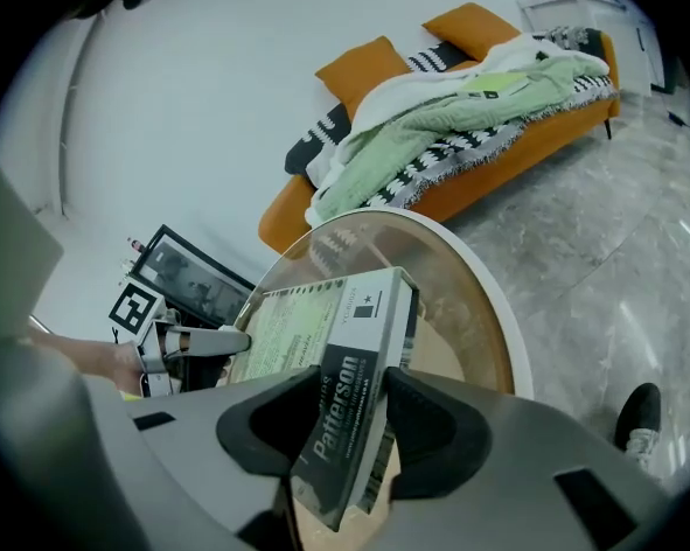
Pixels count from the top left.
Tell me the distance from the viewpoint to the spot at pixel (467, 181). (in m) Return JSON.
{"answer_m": 0.41}
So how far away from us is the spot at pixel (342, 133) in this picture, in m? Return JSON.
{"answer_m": 0.77}
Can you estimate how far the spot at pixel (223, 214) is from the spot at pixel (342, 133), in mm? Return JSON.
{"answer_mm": 992}
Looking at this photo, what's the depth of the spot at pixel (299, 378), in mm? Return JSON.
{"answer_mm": 85}
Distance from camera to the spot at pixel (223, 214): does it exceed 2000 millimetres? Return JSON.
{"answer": false}
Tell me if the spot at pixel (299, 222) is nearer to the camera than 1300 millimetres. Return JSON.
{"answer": true}
